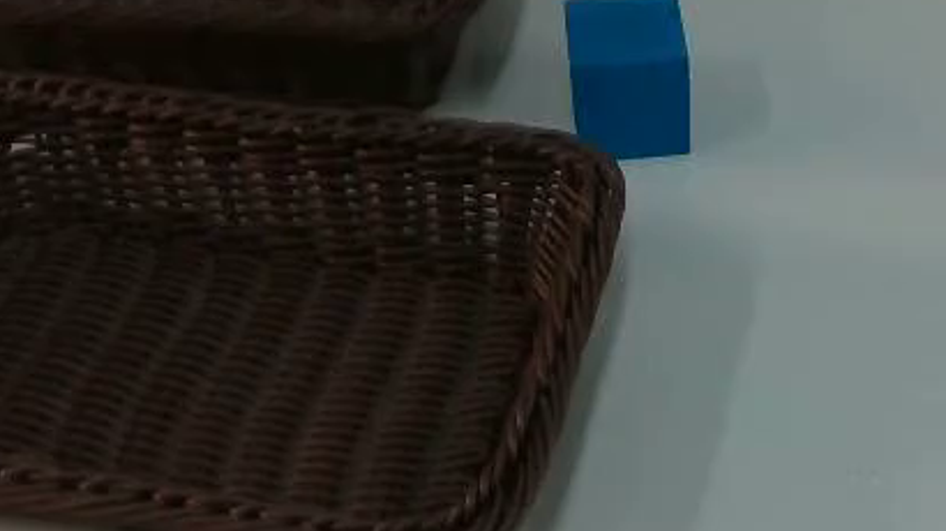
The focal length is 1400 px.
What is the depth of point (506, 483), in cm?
42.6
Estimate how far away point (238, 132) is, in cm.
53.0
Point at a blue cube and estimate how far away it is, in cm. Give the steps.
Position in the image: (628, 70)
Endpoints: (571, 81), (688, 72)
Size in the image = √((688 − 571)² + (81 − 72)²) = 117 px
Real size ≈ 4.8 cm
Distance from the camera = focal length × real size ÷ size in the image = 1400 × 4.8 ÷ 117 = 57.4 cm
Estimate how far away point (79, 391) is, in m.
0.507
